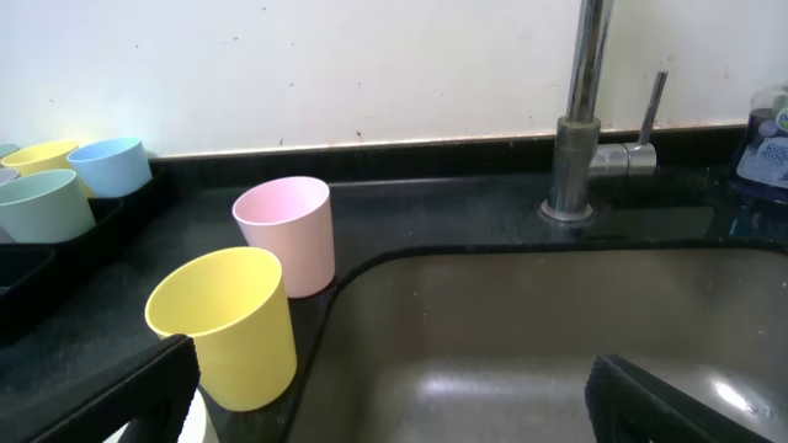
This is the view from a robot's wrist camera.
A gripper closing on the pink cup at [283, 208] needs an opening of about 61 millimetres.
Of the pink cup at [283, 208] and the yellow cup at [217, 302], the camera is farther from the pink cup.
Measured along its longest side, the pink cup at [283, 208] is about 98 millimetres.
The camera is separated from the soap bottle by 374 millimetres.
